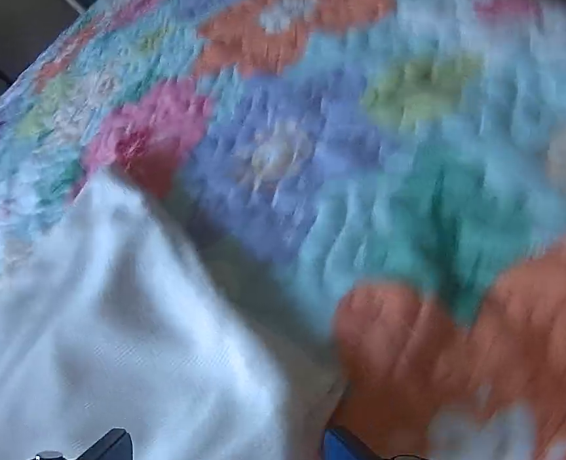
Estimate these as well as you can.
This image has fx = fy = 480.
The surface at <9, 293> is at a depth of 0.340 metres.
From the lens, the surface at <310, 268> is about 0.225 metres away.
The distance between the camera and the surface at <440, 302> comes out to 0.184 metres.
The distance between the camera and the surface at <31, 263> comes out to 0.344 metres.
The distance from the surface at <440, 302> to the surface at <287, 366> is 0.066 metres.
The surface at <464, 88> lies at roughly 0.240 metres from the camera.
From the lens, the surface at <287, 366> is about 0.187 metres away.
